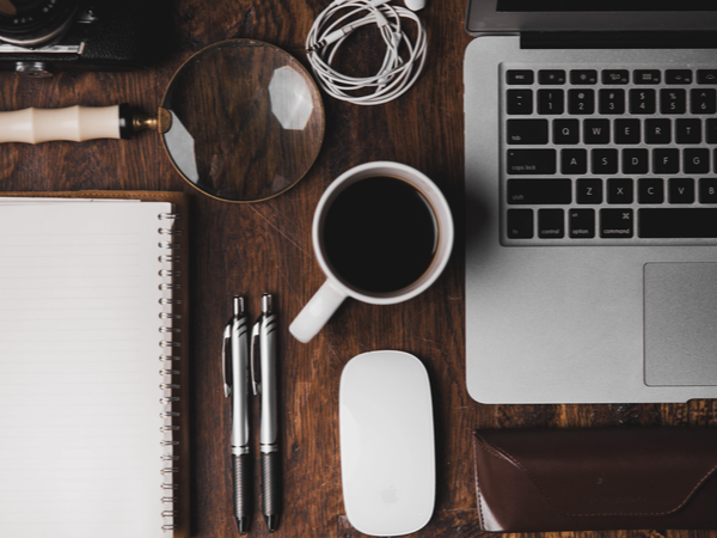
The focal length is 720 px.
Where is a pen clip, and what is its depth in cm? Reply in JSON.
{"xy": [226, 360], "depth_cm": 44.4}
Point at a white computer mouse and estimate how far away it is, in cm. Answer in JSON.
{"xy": [386, 442], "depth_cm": 43.7}
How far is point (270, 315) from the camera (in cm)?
45.1
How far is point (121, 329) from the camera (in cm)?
44.5
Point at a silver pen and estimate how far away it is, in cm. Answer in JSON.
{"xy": [268, 405], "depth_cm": 44.5}
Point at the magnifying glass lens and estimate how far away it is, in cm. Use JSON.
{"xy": [243, 121], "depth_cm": 45.1}
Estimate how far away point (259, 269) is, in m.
0.457
